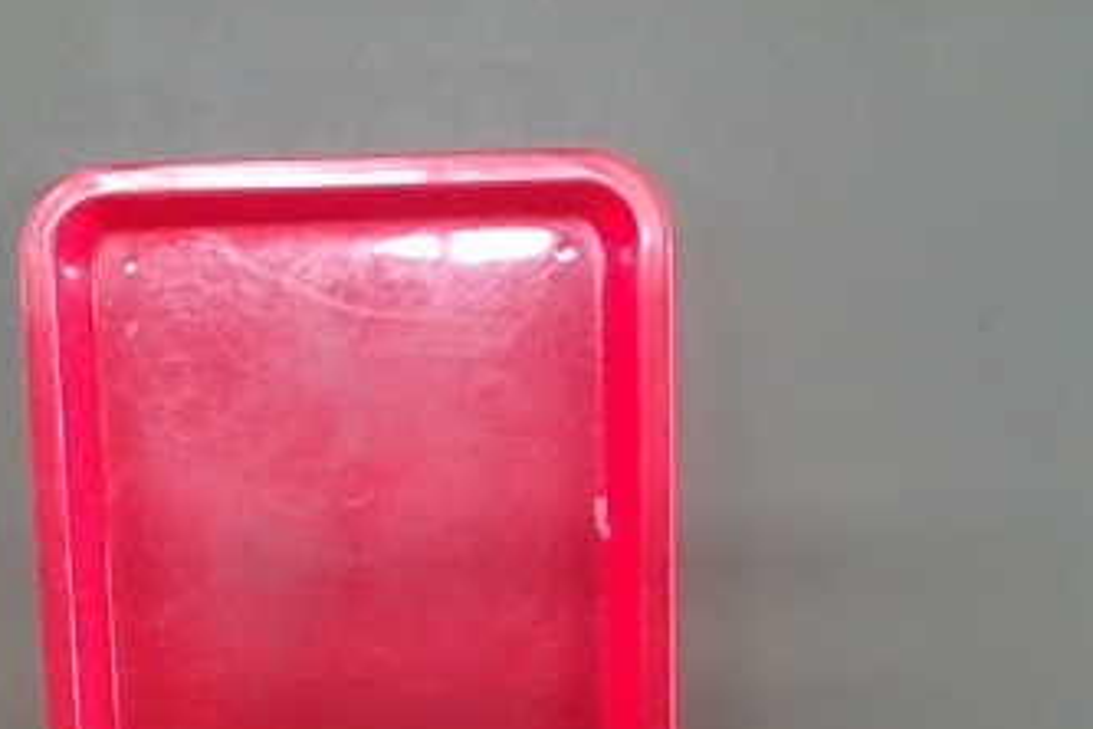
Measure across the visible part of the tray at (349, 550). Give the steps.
Physical span: about 26.8 cm
Edge pixels: (37, 562), (673, 541)
Span in pixels = sqrt((673 - 37)^2 + (562 - 541)^2) = 636 px
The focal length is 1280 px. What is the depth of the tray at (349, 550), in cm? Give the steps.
Distance from the camera = focal length * physical span / span in pixels = 1280 * 26.8 / 636 = 53.9 cm
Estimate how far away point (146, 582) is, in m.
0.56
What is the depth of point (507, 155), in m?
0.52
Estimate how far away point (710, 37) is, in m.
0.53
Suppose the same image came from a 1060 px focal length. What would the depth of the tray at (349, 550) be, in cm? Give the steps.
Distance from the camera = focal length * physical span / span in pixels = 1060 * 26.8 / 636 = 44.7 cm
